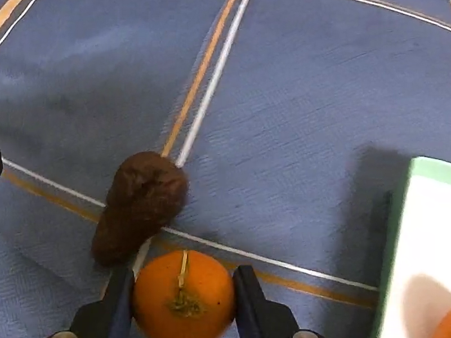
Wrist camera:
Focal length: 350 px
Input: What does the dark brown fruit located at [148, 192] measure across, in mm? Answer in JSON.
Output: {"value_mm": 27}
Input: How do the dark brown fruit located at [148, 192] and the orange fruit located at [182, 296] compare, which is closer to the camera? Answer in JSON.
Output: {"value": "orange fruit"}
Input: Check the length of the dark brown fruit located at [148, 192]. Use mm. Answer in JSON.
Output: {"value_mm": 53}
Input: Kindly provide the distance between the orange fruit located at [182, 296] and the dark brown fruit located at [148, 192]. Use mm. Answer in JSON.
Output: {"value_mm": 51}
